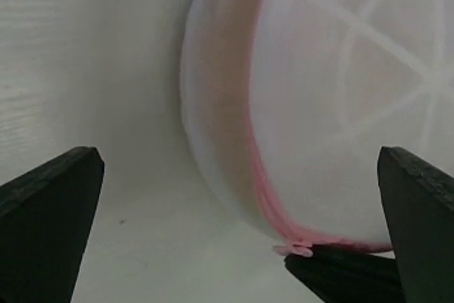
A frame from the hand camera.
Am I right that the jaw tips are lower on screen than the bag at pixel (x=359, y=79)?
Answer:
yes
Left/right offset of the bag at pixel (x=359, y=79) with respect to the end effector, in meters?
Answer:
right by 0.048
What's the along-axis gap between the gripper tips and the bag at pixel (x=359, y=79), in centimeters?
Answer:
5.9
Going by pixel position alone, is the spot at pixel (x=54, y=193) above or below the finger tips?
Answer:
below
